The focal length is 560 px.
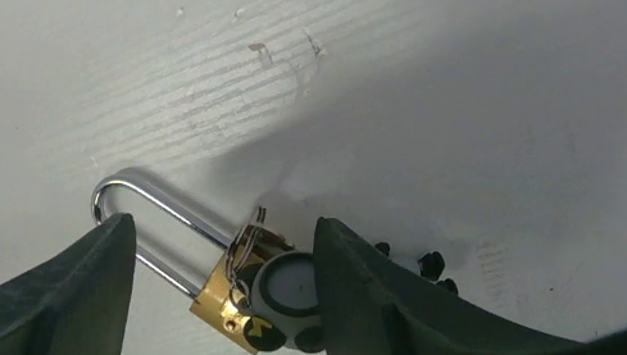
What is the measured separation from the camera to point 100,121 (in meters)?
0.177

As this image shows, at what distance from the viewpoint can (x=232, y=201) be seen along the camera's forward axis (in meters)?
0.177

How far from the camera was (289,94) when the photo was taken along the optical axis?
0.539 feet

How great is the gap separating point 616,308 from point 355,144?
0.276 ft

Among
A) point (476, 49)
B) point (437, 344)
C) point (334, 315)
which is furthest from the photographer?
point (476, 49)

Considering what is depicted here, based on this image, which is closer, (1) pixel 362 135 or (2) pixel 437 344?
(2) pixel 437 344

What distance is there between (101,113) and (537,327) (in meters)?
0.148

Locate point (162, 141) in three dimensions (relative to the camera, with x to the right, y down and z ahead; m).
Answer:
(-0.049, -0.012, 0.175)

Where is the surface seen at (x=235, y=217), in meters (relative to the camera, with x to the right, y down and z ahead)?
(-0.025, 0.013, 0.178)

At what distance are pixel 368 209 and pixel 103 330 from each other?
87mm

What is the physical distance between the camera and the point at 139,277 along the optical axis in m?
0.191

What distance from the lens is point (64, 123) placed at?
7.05 inches

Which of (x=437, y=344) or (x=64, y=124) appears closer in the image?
(x=437, y=344)

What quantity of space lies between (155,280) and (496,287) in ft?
0.357

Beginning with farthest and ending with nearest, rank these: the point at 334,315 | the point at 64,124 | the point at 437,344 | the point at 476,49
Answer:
the point at 64,124
the point at 476,49
the point at 334,315
the point at 437,344

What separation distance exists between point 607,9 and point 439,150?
0.053 meters

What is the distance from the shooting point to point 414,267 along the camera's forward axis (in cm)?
17.3

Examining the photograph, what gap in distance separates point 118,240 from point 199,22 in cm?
7.4

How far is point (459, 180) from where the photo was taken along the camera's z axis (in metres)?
0.164

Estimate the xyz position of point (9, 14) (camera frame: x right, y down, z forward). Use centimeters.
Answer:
(-10.1, -5.4, 17.2)

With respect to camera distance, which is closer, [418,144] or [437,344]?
[437,344]

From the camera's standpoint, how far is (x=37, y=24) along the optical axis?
0.561ft

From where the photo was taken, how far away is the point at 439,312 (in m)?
0.086
